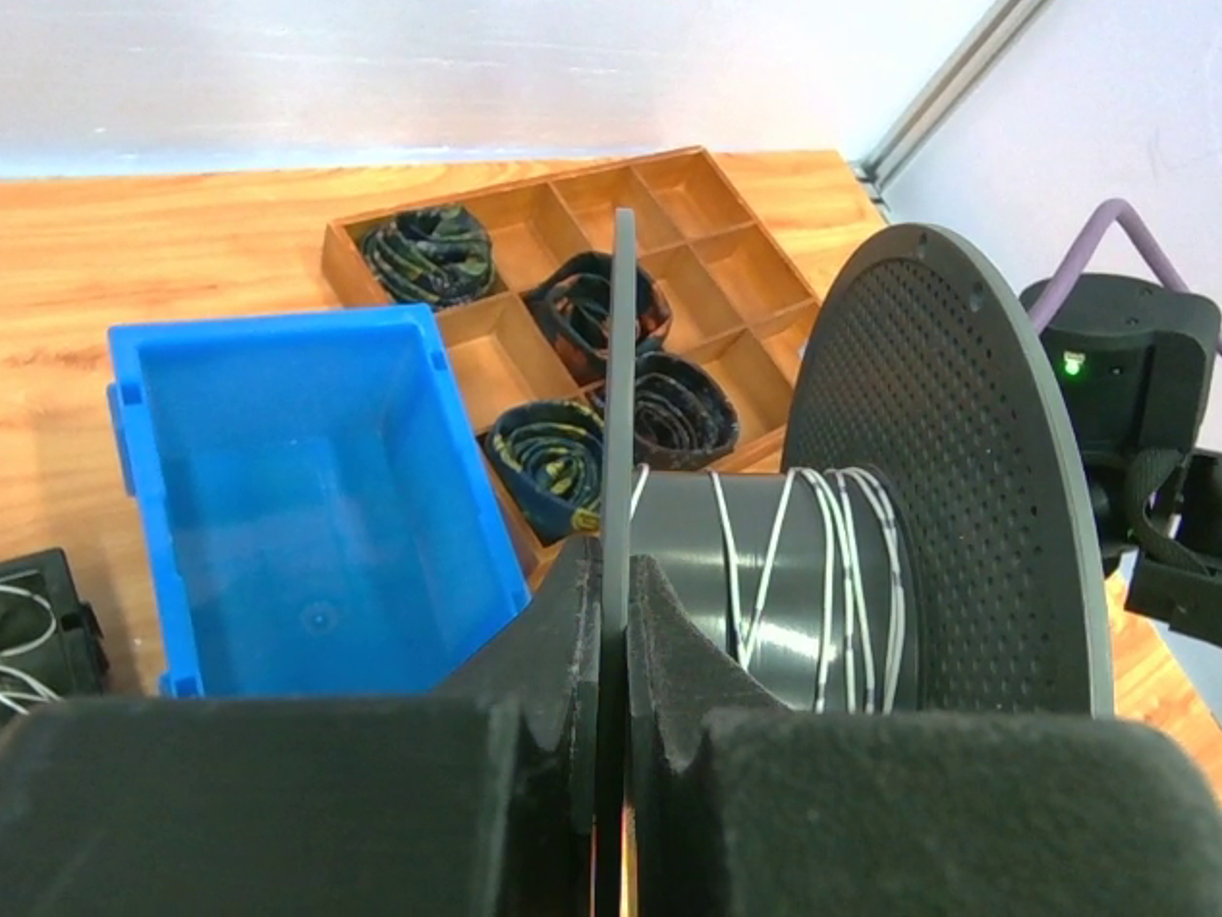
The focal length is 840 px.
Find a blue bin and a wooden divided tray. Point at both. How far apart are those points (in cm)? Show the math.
Blue bin: at (334, 568), depth ~ 47.3 cm
Wooden divided tray: at (533, 207), depth ~ 64.3 cm
Gap across the image ~ 27.4 cm
Depth gap = 64.3 - 47.3 = 17.0 cm
Distance = sqrt(gap across the image**2 + depth gap**2) = sqrt(27.4**2 + 17.0**2) = 32.2 cm
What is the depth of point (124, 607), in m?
0.423
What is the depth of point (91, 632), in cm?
34.8
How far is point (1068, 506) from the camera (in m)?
0.116
